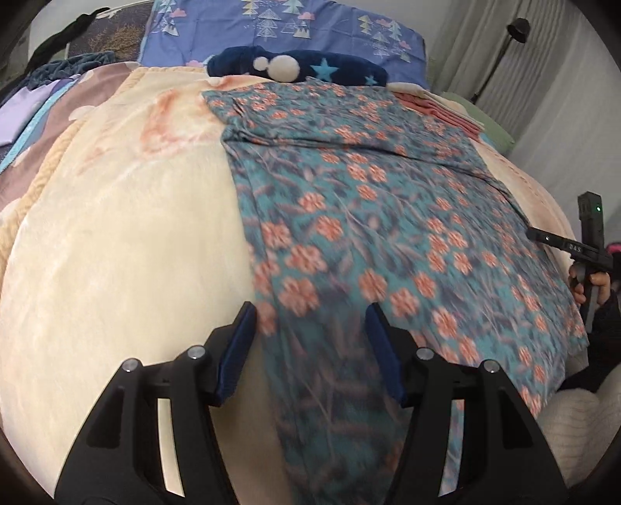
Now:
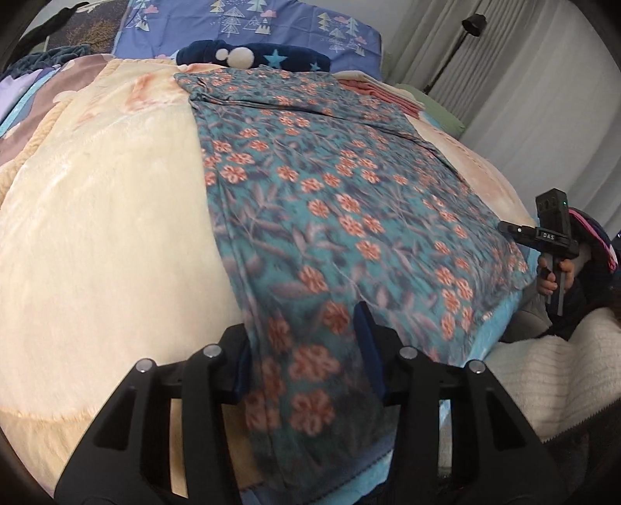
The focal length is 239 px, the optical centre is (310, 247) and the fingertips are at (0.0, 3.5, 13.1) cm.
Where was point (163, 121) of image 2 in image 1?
[187, 178]
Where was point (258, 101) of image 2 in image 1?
[316, 139]
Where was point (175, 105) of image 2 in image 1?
[203, 146]
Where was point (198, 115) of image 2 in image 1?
[237, 171]
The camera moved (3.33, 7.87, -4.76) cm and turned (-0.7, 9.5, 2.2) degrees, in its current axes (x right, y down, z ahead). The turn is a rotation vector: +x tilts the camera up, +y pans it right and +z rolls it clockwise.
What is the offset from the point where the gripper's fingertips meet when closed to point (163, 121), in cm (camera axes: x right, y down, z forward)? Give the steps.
In image 1: (187, 178)
Lens distortion: too large to triangulate
Depth by eye ≈ 18.0 cm
Right of the camera ≈ -14.7 cm
Down from the camera ≈ -12.6 cm
From the fingertips = (right, down, depth) - fingertips = (-14.7, -12.6, 18.0) - (0.0, 3.5, 13.1) = (-14.7, -16.1, 4.9) cm
If I closed now, would that point be between the fingertips? no
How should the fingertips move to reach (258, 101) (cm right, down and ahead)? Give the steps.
In image 1: (316, 139)
Lens distortion: too large to triangulate
Depth by eye ≈ 25.6 cm
Right of the camera ≈ -6.7 cm
Down from the camera ≈ -18.5 cm
From the fingertips = (right, down, depth) - fingertips = (-6.7, -18.5, 25.6) - (0.0, 3.5, 13.1) = (-6.7, -22.0, 12.5) cm
If I closed now, would that point be between the fingertips? no
